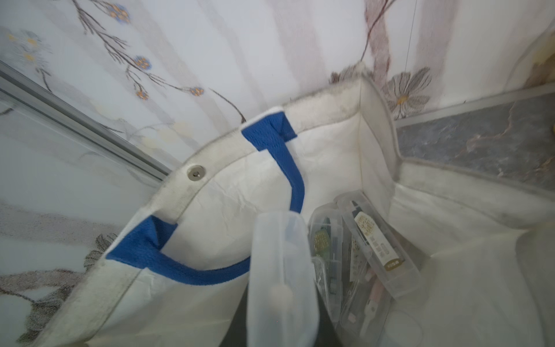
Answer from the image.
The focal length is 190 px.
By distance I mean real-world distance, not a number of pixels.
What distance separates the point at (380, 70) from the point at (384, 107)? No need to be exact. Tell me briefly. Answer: ~25 centimetres
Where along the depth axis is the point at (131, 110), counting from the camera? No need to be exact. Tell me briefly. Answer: Around 38 centimetres.
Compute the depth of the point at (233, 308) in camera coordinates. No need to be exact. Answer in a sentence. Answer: I'd say 7 centimetres.
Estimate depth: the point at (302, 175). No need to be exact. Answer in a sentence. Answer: That's 22 centimetres.
